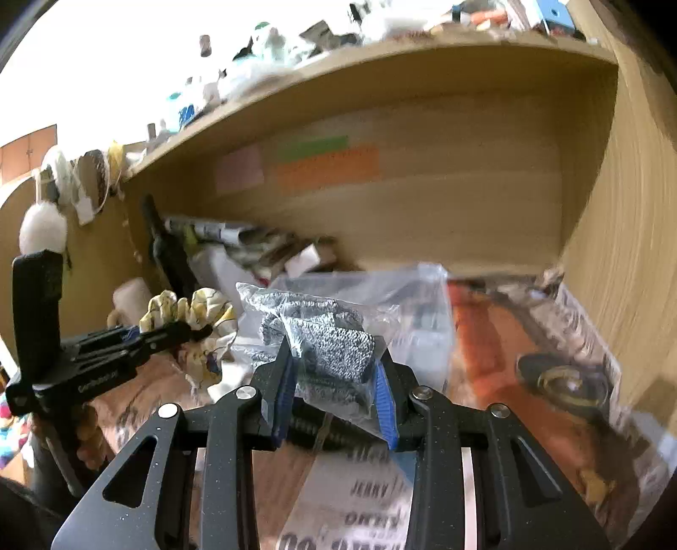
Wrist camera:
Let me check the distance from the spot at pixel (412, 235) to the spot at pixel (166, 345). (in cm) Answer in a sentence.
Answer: The segment joining the spot at pixel (412, 235) and the spot at pixel (166, 345) has a length of 40.0 centimetres.
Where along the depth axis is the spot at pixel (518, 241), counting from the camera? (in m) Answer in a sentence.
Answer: The distance from the camera to the spot at pixel (518, 241) is 0.357 metres.
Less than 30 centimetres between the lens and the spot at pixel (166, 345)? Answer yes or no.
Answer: yes
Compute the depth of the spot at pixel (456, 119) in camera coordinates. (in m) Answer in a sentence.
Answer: From the viewpoint of this photo, the spot at pixel (456, 119) is 0.313 metres away.
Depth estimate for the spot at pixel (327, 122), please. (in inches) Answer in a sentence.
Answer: The range from the camera to the spot at pixel (327, 122) is 15.5 inches.
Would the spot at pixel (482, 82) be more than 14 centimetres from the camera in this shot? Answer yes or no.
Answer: yes
